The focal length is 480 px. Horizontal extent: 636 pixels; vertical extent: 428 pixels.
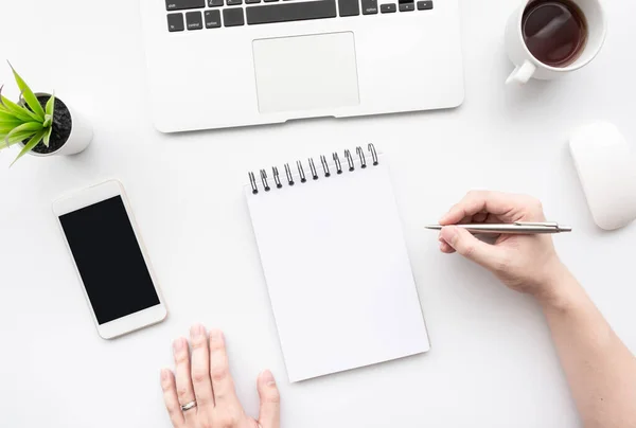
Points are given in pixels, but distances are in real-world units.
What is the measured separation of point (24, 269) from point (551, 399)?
2.39ft

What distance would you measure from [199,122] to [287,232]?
181mm

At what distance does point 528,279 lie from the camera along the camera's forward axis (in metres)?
0.59

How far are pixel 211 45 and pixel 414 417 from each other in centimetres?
56

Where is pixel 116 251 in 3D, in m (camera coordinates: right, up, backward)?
(-0.27, -0.05, -0.63)

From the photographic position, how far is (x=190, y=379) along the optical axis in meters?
0.63

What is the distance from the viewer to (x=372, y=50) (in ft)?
1.98

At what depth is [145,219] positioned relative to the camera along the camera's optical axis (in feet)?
2.08

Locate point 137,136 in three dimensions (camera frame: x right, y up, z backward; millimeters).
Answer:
(-239, 103, -629)

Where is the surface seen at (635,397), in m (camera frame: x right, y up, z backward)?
(0.40, -0.23, -0.60)

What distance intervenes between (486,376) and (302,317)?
261 mm

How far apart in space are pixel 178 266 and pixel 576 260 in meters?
0.53

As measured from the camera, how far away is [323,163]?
627mm

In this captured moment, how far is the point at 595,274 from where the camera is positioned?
643mm

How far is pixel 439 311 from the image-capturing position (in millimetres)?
646

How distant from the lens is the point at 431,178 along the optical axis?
0.64 metres

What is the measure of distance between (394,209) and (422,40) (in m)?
0.22

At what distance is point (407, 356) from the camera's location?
2.10ft
